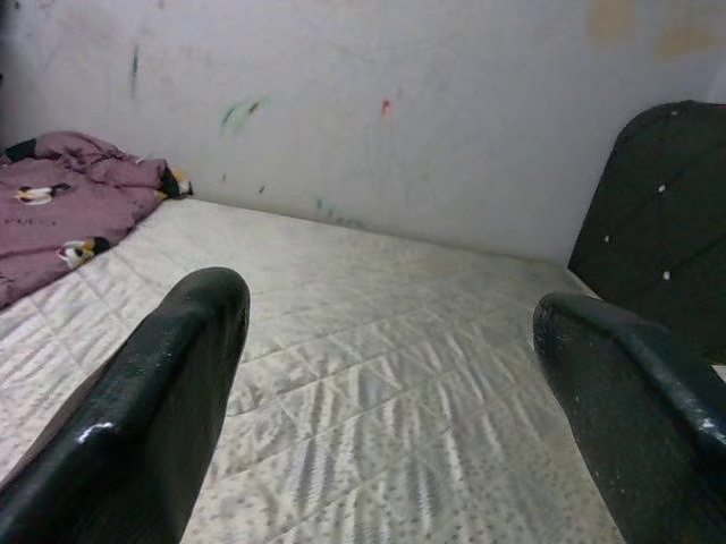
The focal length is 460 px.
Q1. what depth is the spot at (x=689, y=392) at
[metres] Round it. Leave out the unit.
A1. 0.06

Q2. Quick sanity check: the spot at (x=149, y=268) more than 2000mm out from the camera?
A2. no

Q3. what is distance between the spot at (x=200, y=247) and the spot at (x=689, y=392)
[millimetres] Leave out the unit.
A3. 1172

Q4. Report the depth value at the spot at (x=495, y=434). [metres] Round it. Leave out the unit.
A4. 0.72

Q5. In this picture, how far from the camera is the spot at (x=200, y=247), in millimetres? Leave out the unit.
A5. 1141

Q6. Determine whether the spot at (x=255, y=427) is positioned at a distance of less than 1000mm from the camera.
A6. yes

